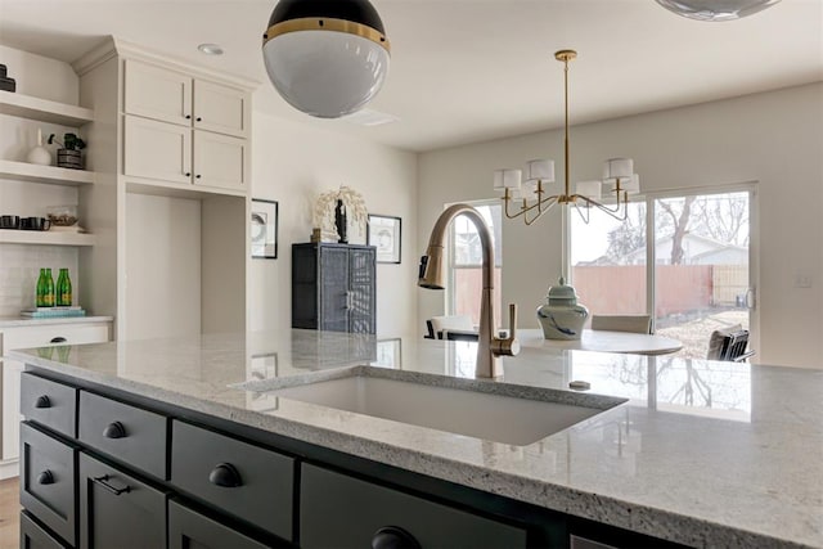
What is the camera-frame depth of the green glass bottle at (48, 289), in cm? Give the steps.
Edge pixels: (49, 267), (48, 307)
Real span across the line of sight ≈ 25.2 cm
Span in pixels = √((49 − 48)² + (307 − 267)²) = 40 px
Focal length ≈ 570 px
Distance = focal length × real span / span in pixels = 570 × 25.2 / 40 = 359.1 cm
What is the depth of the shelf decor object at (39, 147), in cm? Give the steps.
Edge pixels: (39, 129), (39, 165)
Real span across the line of sight ≈ 22.9 cm
Span in pixels = 165 − 129 = 36 px
Distance = focal length × real span / span in pixels = 570 × 22.9 / 36 = 362.6 cm
